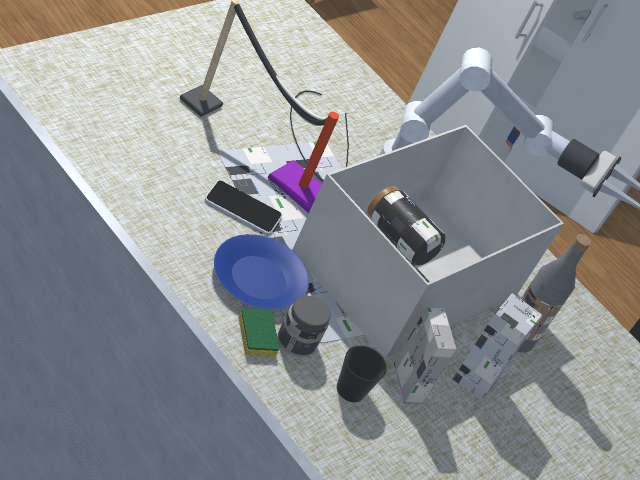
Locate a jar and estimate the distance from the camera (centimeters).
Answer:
[406, 225], 251.4 centimeters

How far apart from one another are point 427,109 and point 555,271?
19.46 inches

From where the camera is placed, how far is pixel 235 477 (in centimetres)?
214.9

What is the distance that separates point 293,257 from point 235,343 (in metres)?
0.254

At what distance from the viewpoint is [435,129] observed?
4279 millimetres

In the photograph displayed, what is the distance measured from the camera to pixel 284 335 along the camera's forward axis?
7.997ft

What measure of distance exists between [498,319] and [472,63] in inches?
23.17

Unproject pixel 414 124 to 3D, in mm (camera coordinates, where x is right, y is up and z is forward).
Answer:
(203, 248, 2820)

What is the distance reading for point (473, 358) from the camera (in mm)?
2490

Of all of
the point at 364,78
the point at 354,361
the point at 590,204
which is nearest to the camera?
the point at 354,361

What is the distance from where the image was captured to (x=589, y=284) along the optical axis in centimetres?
411.0

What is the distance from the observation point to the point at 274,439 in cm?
203.2

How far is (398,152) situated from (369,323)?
352mm

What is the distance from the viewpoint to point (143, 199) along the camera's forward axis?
2.609 meters

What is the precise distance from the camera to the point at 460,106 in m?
4.145

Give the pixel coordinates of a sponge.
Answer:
(258, 333)

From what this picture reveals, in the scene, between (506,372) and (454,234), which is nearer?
(506,372)

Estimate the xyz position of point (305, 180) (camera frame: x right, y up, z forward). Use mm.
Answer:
(-30, 124, 2741)

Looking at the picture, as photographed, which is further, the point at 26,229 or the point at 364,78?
the point at 364,78
